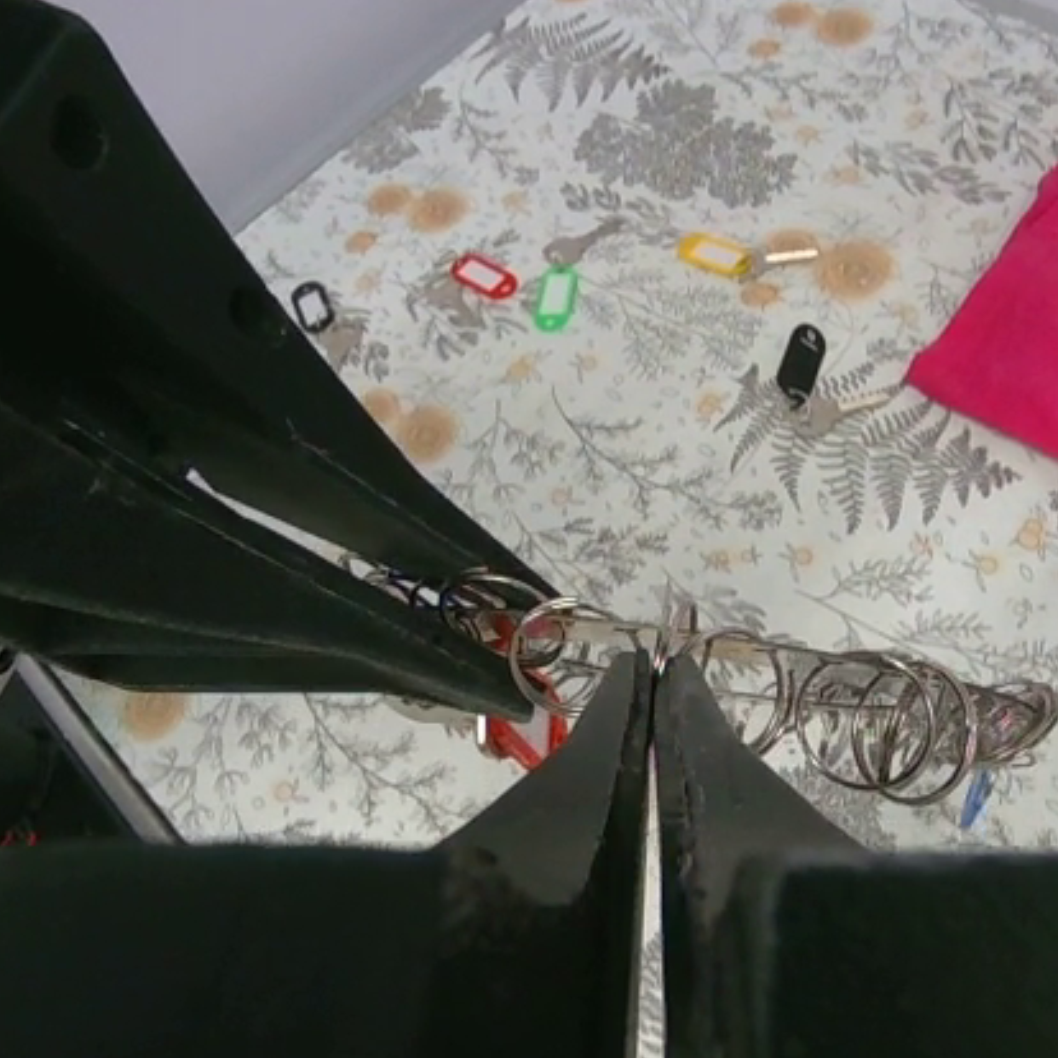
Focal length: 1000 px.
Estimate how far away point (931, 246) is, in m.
0.58
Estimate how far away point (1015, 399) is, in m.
0.50
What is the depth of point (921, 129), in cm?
62.3
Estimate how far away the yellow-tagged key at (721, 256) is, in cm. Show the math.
Physical size ≈ 4.7 cm
Edges: (678, 242), (749, 266)
Apparent size = √((749 - 678)² + (266 - 242)²) = 75 px
Distance from the camera = focal length × physical size / apparent size = 1000 × 4.7 / 75 = 62.7 cm
